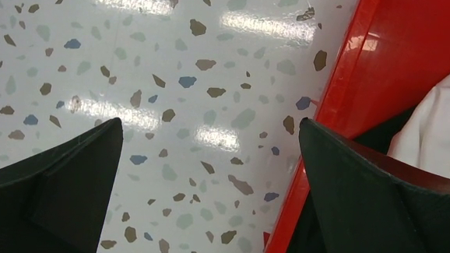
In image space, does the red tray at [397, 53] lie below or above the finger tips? above
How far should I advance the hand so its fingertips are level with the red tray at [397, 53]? 13.0 centimeters
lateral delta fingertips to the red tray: 17.7 centimeters to the right
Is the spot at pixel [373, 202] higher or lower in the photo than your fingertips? lower
